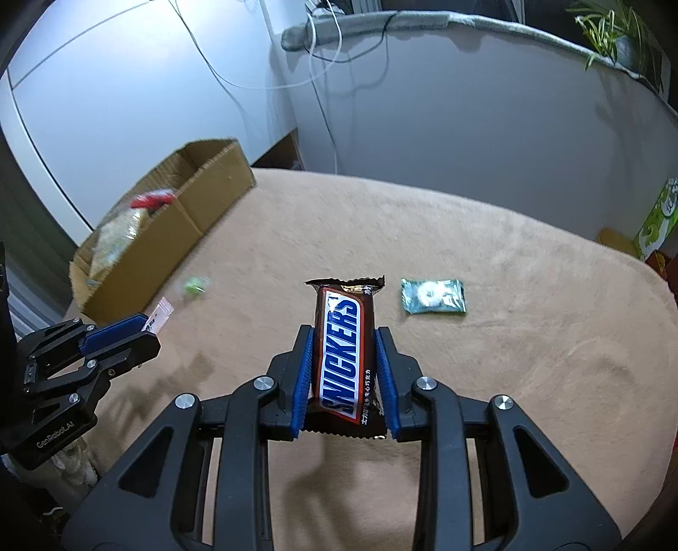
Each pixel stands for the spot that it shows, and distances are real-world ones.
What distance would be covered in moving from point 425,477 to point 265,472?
40mm

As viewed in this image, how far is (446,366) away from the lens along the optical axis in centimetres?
14.5

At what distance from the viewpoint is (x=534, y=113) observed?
0.371m

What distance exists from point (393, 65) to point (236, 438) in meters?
0.661

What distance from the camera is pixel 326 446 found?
0.422 ft

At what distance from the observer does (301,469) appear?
4.74 inches

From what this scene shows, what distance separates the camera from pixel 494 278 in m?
0.173

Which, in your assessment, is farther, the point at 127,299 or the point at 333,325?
the point at 127,299

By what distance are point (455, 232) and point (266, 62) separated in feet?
2.203

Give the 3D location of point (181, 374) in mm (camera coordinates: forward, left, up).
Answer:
(169, 128, -85)

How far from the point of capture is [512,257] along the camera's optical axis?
180mm

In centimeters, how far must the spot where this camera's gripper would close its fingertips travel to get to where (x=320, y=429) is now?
4.8

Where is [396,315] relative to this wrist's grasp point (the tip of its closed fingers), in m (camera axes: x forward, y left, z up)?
(0.044, -0.037, 0.005)

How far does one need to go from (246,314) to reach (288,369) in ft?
0.396

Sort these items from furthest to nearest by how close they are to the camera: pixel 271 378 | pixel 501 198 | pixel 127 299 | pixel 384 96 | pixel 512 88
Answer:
pixel 501 198
pixel 384 96
pixel 512 88
pixel 127 299
pixel 271 378

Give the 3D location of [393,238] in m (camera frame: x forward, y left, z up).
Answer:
(0.212, -0.043, 0.024)

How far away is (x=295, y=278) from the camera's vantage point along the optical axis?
8.13 inches

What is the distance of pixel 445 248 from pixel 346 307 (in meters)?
0.122

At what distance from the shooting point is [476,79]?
0.390m

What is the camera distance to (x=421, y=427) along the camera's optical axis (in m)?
0.064

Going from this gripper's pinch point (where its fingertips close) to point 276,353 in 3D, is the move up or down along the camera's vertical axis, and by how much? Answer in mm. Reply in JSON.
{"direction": "down", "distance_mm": 23}

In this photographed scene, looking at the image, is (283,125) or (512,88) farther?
(283,125)

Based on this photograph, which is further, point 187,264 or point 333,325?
point 187,264

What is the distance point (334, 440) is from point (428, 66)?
0.643 metres

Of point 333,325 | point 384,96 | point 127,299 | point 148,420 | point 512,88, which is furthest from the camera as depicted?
point 384,96

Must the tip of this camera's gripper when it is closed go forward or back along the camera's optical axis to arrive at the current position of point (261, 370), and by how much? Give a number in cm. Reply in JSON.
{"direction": "forward", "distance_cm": 3.6}

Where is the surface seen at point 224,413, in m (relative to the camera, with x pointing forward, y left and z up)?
(0.068, 0.037, -0.046)
